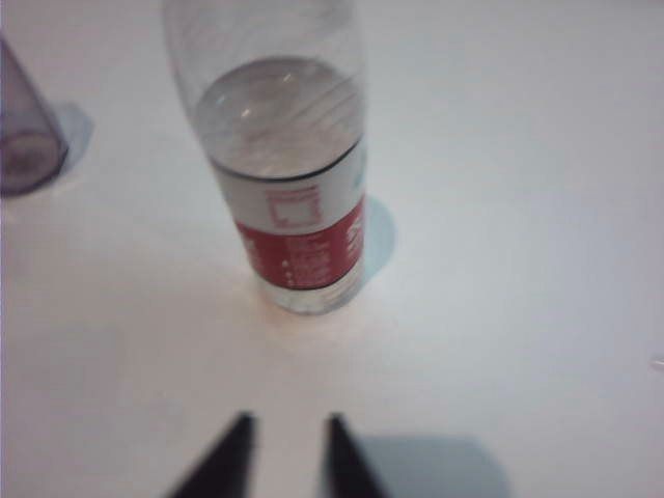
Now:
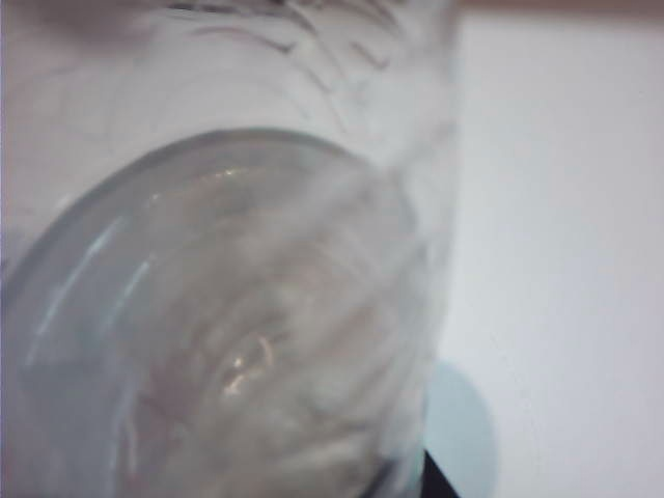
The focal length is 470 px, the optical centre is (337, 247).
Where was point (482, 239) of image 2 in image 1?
[398, 113]
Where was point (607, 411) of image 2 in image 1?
[453, 205]
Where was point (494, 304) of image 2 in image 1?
[401, 152]
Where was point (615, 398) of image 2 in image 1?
[459, 199]
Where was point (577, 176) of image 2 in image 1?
[462, 74]
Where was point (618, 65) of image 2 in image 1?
out of view
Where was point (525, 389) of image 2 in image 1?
[412, 195]
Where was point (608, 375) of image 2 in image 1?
[457, 188]
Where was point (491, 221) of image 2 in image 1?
[405, 102]
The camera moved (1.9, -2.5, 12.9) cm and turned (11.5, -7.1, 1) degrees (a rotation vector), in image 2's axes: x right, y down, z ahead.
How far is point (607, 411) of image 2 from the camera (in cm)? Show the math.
Match in image 1: (453, 205)
Lens distortion: small
Corrected for the turn = (453, 205) rotated by (-11.5, 7.1, -1) degrees = (518, 297)
Shift in y = 297 − 411 = -114 px
Pixels from centre = 297 − 247 = 50 px
Depth = (focal length × move down − pixels from centre × move ahead) ÷ shift = (470 × (-2.5) − 50 × 12.9) ÷ (-114) = (-1175 − 645) ÷ (-114) = -1820 ÷ (-114) = 16.0 cm
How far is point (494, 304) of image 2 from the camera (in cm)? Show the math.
Match in image 1: (401, 152)
Lens distortion: small
Corrected for the turn = (401, 152) rotated by (-11.5, 7.1, -1) degrees = (459, 245)
Shift in y = 245 − 304 = -59 px
Pixels from centre = 245 − 247 = -2 px
Depth = (focal length × move down − pixels from centre × move ahead) ÷ shift = (470 × (-2.5) − (-2) × 12.9) ÷ (-59) = (-1175 − (-25.8)) ÷ (-59) = -1149.2 ÷ (-59) = 19.5 cm
